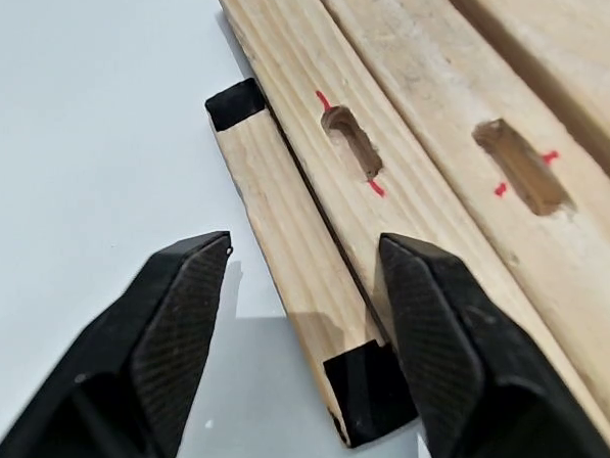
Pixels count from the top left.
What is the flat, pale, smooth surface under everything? Table
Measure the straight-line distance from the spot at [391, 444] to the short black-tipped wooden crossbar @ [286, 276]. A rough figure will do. 6 cm
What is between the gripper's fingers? A black-ended wooden strip
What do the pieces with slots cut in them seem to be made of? Light-colored wood
